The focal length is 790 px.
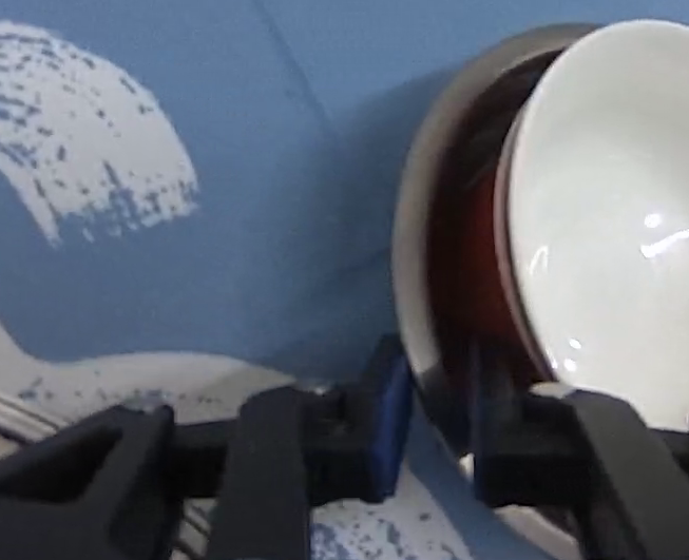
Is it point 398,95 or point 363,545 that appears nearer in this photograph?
point 363,545

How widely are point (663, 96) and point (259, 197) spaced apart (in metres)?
0.104

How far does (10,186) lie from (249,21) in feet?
0.271

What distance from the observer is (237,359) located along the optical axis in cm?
19.1

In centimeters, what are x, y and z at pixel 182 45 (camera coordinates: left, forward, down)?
(4.6, 20.5, -6.2)

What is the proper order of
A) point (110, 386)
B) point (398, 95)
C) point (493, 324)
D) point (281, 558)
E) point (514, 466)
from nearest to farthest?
point (281, 558), point (514, 466), point (493, 324), point (110, 386), point (398, 95)

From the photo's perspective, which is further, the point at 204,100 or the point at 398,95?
the point at 398,95

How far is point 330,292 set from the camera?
204 mm

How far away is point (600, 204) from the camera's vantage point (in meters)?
0.169

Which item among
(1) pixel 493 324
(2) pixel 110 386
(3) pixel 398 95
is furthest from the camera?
(3) pixel 398 95

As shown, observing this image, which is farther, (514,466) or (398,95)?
(398,95)

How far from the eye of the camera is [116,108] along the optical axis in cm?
19.4

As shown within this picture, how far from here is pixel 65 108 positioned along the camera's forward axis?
18.9 centimetres

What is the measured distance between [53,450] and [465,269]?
3.65 inches

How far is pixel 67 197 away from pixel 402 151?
0.309ft

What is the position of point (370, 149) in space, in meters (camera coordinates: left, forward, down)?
(-0.007, 0.218, -0.036)

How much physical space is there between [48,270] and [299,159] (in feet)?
0.240

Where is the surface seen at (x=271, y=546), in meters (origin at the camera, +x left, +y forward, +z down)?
(0.007, 0.071, 0.025)

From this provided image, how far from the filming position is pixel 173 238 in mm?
192

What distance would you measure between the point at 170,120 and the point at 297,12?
53mm

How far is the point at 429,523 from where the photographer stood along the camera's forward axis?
0.197 m

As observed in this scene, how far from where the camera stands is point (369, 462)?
104mm

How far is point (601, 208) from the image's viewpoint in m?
0.169
